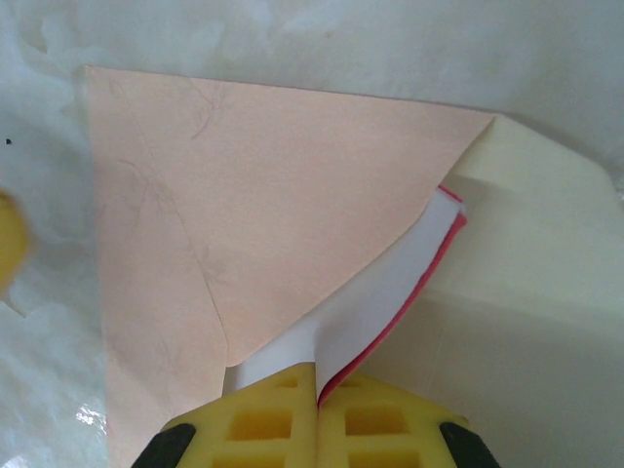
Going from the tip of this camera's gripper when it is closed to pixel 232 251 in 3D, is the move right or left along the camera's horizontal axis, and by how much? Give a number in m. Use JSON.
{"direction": "left", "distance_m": 0.022}

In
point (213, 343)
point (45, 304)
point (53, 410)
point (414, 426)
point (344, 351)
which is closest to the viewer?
point (414, 426)

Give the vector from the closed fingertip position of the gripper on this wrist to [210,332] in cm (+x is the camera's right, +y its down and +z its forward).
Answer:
(-3.1, -0.7, 2.2)

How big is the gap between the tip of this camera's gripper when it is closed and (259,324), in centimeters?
2.3

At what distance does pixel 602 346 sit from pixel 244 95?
0.300 feet

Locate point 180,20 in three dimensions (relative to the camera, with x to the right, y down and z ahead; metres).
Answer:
(-0.032, -0.053, 0.093)

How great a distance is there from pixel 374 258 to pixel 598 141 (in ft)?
0.150

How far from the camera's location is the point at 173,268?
0.377 ft

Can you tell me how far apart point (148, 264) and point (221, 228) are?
33mm

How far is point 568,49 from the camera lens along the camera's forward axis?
0.063m

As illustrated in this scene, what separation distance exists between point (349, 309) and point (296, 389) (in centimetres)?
2.3

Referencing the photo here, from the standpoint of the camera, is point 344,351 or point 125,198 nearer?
point 344,351

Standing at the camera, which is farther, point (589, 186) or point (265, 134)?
point (265, 134)

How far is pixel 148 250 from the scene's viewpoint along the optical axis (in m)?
0.117

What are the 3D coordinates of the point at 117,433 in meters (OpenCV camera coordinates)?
(-0.079, 0.079, 0.154)

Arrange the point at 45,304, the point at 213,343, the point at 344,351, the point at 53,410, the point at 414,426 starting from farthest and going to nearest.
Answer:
the point at 53,410
the point at 45,304
the point at 213,343
the point at 344,351
the point at 414,426

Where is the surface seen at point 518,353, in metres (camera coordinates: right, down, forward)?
(0.043, 0.024, 0.079)

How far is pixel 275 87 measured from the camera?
0.087 m

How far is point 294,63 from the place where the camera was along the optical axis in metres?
0.084

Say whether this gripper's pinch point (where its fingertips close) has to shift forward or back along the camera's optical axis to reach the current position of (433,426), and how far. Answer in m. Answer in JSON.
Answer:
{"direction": "back", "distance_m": 0.031}

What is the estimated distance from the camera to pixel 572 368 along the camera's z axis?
75 millimetres

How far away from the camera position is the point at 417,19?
71mm

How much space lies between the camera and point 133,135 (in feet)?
0.358

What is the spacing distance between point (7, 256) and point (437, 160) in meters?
0.098

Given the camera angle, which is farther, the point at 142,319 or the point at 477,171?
the point at 142,319

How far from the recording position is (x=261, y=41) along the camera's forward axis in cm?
8.6

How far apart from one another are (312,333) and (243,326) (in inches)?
0.87
